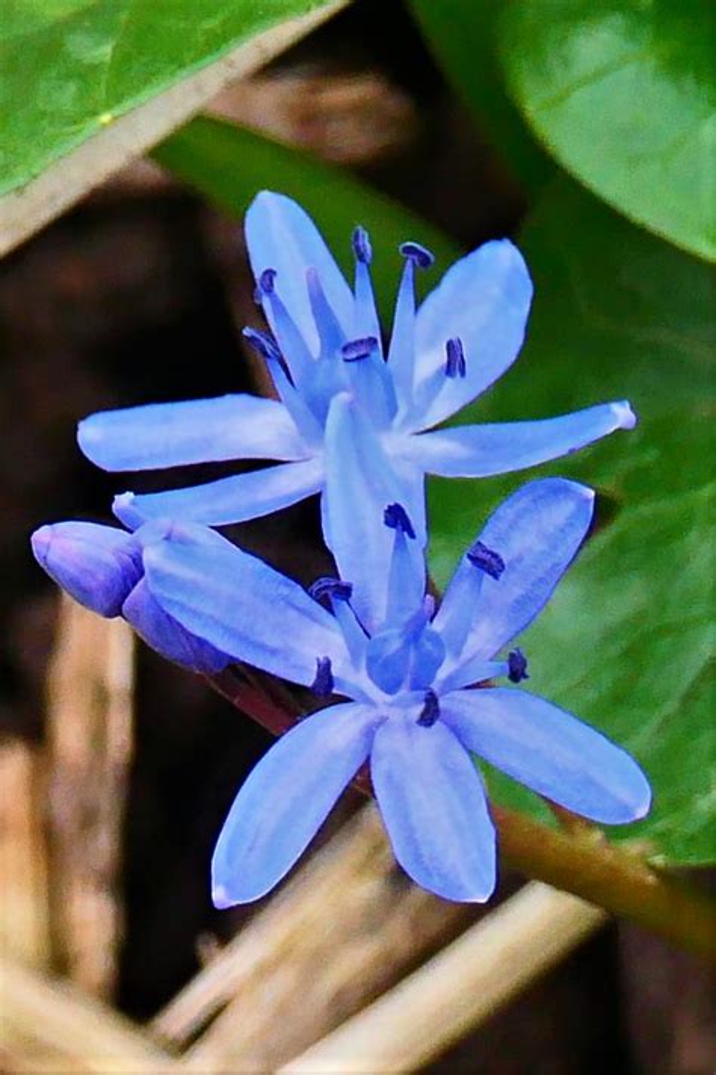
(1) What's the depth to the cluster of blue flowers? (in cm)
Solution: 12.2 cm.
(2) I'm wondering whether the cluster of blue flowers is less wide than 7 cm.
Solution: Yes.
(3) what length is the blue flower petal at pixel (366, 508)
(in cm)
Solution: 1.2 cm.
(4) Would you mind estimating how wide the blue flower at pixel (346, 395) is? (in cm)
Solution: 2.9 cm.
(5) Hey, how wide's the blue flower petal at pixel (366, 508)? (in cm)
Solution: 0.5 cm.
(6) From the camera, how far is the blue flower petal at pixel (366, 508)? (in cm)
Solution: 12.2 cm.
